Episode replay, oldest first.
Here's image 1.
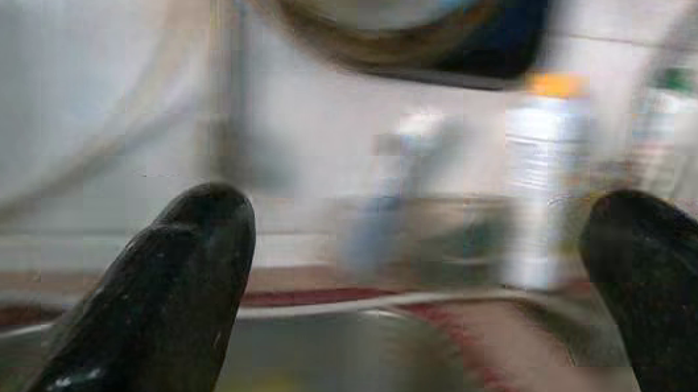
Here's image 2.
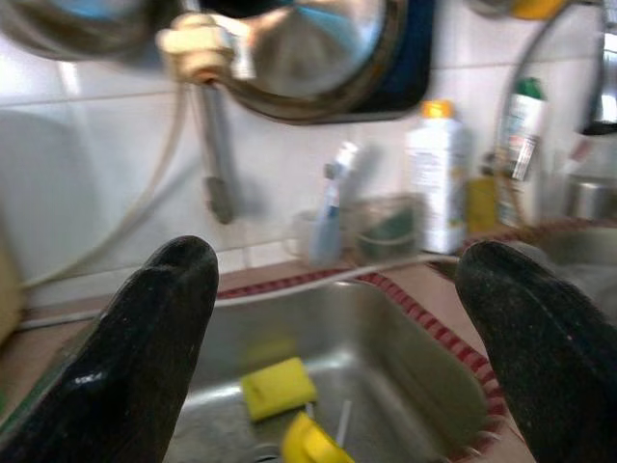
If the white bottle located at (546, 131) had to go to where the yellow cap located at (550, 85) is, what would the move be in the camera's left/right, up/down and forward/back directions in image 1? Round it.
right: 0 in, up: 2 in and forward: 1 in

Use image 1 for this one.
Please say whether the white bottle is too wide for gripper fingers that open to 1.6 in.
yes

